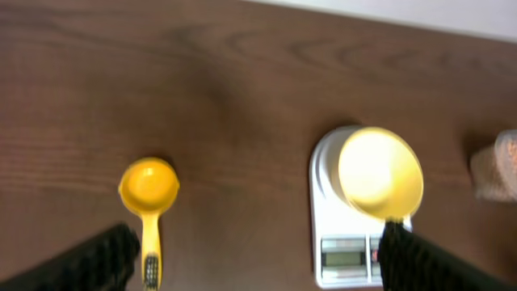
[request] Suppose a toy car drives from the yellow scoop seen at (149, 190) straight to the photo's right side. Does it have to cross the middle of the photo?
[reply] yes
[request] If the image gets a direction arrow showing which way the yellow scoop seen at (149, 190) must move to reach the gripper, does it point left or right?
[reply] right
